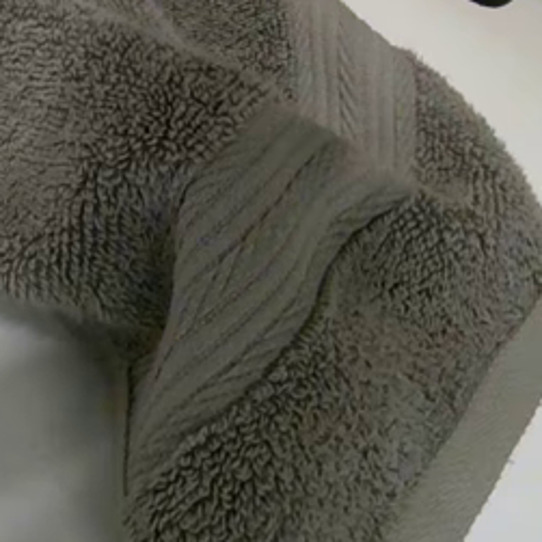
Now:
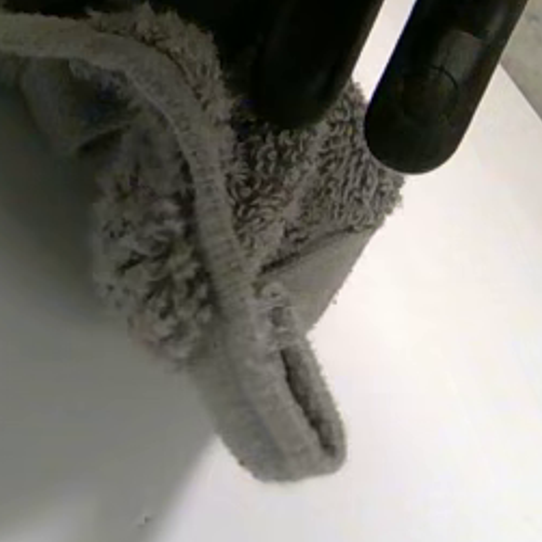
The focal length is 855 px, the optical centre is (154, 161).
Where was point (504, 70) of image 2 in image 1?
out of view
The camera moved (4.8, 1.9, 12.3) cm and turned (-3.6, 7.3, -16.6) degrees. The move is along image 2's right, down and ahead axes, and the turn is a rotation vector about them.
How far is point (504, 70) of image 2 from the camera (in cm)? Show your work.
Same point in image 1: out of view, so can't triangulate
Depth by eye ~ 54.5 cm
